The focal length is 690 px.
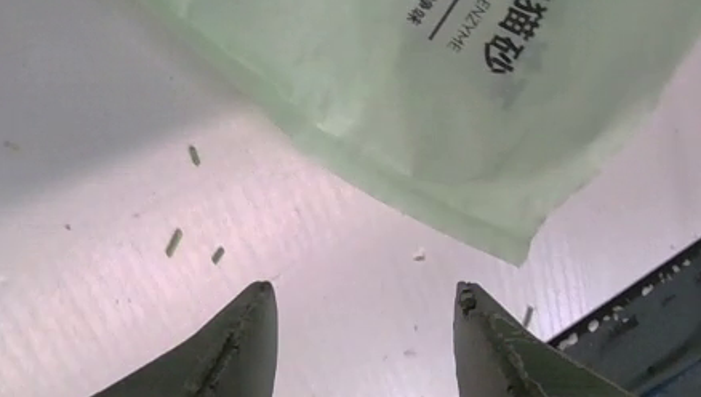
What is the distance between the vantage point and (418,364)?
0.861 ft

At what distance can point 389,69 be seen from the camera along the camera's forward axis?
0.716ft

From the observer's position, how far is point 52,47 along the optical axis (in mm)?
177

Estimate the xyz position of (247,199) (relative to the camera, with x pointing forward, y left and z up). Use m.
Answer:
(0.212, 0.031, 0.000)

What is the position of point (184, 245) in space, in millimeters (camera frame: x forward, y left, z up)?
(207, 49, -14)

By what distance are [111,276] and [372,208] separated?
8.6 centimetres

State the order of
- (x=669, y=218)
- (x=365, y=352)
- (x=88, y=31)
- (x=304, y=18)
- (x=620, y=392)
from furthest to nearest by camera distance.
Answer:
(x=669, y=218) → (x=365, y=352) → (x=304, y=18) → (x=88, y=31) → (x=620, y=392)

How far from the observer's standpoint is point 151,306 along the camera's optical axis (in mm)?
208

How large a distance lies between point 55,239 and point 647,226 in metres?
0.24

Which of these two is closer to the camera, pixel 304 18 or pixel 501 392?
pixel 501 392

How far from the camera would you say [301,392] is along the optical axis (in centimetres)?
24.1

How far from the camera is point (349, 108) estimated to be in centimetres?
21.7

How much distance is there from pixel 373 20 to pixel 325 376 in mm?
124

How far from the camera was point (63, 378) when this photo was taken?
20.1cm

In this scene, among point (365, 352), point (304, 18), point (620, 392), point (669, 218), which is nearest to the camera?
point (620, 392)

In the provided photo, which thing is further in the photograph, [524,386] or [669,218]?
[669,218]

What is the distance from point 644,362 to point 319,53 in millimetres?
227

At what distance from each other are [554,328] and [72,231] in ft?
0.65

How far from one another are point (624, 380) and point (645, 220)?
0.08m

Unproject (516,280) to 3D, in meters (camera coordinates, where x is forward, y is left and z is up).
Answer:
(0.272, -0.066, -0.033)

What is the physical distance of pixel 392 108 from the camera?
222 mm

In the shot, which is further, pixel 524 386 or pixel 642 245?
pixel 642 245

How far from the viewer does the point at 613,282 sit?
11.87 inches
